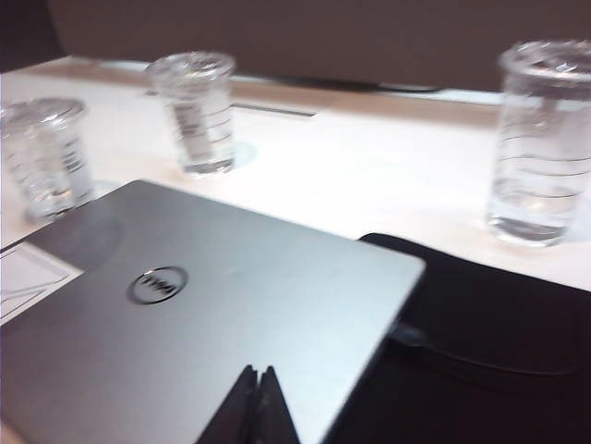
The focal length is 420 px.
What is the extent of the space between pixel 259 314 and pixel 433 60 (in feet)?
1.84

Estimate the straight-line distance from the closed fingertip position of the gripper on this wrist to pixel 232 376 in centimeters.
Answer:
15.4

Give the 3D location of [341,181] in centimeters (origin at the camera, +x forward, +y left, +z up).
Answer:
(48.2, -4.6, 4.5)

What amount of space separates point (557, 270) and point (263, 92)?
610 millimetres

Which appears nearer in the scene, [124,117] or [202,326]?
[202,326]

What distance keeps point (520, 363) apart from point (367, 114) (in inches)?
19.12

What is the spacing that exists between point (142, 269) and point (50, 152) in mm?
163

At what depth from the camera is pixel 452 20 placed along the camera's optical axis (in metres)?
0.63

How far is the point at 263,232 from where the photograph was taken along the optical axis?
356 mm

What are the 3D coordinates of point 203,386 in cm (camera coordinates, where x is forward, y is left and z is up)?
(23.5, 5.4, -9.2)

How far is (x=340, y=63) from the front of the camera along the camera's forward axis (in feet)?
2.45

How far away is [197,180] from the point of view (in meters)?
0.50

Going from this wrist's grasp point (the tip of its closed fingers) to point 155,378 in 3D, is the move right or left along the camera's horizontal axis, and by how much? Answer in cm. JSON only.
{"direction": "left", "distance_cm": 7.4}

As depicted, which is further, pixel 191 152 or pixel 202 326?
pixel 191 152

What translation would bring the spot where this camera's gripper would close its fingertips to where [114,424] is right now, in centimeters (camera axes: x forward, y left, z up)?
(12.3, 8.8, -6.8)

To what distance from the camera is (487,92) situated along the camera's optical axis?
708 mm

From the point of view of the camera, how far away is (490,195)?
0.38m

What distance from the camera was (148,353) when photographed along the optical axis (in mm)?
256

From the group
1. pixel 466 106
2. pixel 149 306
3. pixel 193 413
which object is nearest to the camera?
pixel 193 413

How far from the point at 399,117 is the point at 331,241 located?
1.236 ft

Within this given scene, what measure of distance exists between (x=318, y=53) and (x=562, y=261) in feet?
1.84

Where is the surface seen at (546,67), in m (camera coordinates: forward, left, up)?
(0.291, -0.169, 0.106)

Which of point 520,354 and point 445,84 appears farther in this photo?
point 445,84

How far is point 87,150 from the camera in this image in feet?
1.98

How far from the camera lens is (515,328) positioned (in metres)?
0.28

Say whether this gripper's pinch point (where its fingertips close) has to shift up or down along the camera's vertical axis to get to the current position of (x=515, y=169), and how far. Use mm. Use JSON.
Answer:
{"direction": "up", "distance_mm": 78}

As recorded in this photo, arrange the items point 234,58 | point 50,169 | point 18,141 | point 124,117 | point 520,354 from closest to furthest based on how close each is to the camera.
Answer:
point 520,354
point 18,141
point 50,169
point 124,117
point 234,58
